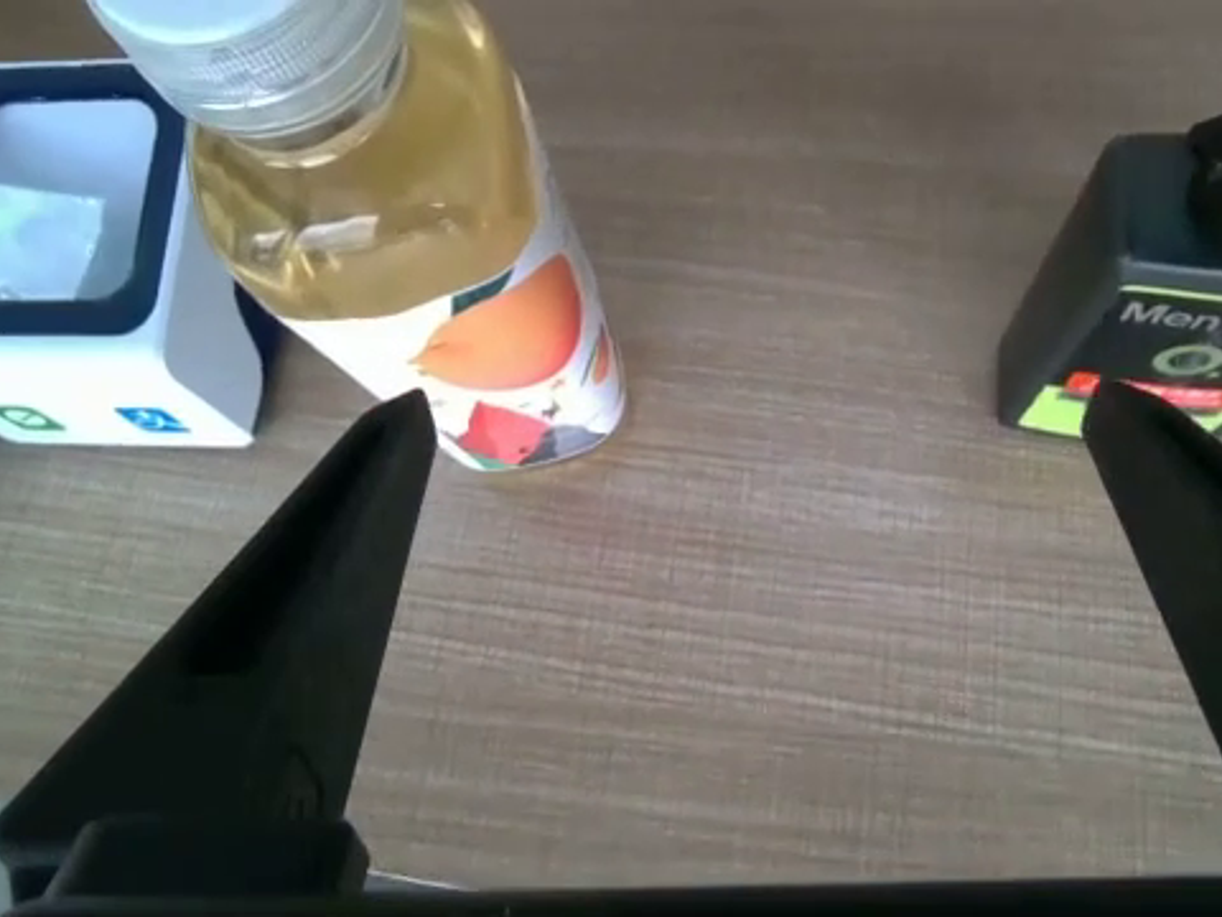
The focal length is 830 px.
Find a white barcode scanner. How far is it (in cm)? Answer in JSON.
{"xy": [77, 329], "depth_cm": 24.1}
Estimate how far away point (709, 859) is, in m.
0.223
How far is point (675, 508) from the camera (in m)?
0.257
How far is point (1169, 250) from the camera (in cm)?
16.8
